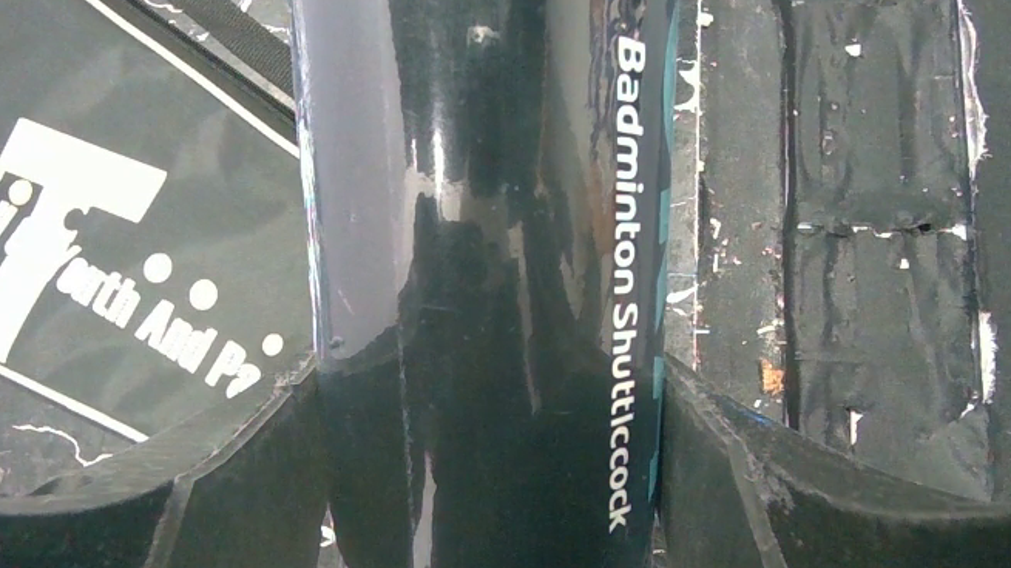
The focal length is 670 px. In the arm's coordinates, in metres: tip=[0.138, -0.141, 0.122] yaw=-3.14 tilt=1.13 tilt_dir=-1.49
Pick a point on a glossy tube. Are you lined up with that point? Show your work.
Glossy tube: at (485, 13)
Spot straight below the gripper: (493, 362)
Error right in the picture ≈ 0.011 m
Error up in the picture ≈ 0.037 m
Picture right, in the arm's axes = (cos(yaw), sin(yaw)) = (cos(-3.14), sin(-3.14)) = (-1.000, -0.002)
Picture up, in the arm's axes = (-sin(yaw), cos(yaw)) = (0.002, -1.000)
Move = error right × picture right + error up × picture up = 0.011 × (-1.000, -0.002) + 0.037 × (0.002, -1.000) = (-0.011, -0.037) m
Goal = tip + move = (0.138, -0.141) + (-0.011, -0.037) = (0.127, -0.178) m
Distance to move = √((-0.011)² + (-0.037)²) = 0.039 m
Lined up (within 0.02 m)? 0.039 ≥ 0.02, so no
